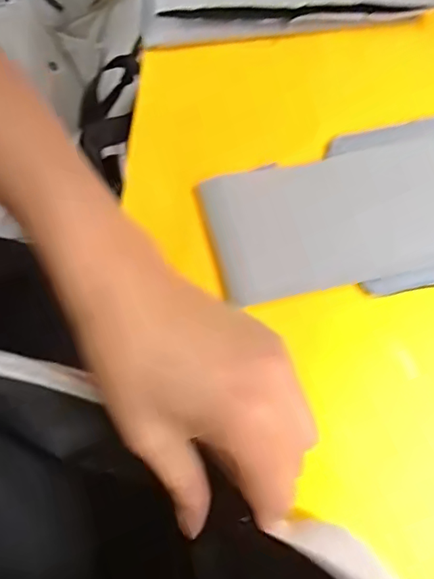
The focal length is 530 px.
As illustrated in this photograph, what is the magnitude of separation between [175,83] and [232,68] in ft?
0.16

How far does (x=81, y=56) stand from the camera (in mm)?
832

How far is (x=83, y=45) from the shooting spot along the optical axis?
83.1 centimetres

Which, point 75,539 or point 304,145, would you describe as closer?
point 75,539

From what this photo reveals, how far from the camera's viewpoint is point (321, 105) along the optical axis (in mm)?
469

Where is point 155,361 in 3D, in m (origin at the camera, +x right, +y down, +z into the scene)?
(-0.025, 0.029, 0.216)

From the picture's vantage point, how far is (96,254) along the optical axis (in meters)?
0.24

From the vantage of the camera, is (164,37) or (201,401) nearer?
(201,401)

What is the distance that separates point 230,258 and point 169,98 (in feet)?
0.50

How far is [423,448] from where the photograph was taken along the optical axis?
40.8 cm

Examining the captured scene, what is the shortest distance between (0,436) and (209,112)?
302mm

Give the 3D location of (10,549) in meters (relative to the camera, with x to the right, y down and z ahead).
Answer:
(-0.121, 0.152, 0.318)

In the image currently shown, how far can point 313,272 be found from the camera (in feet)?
1.26

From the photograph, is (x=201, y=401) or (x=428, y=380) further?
(x=428, y=380)

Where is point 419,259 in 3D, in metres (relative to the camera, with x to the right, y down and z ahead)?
(0.148, -0.023, 0.390)

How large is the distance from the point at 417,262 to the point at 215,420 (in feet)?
0.81

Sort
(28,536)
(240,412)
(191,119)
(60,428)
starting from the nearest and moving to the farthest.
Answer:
(240,412) < (60,428) < (28,536) < (191,119)

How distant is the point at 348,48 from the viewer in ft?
1.44

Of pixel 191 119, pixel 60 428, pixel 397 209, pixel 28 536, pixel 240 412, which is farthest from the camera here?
pixel 191 119

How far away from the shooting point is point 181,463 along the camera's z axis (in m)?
0.23

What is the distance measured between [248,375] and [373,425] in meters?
0.25

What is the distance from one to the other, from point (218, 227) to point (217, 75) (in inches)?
5.46

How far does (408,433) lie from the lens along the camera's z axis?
1.348 ft
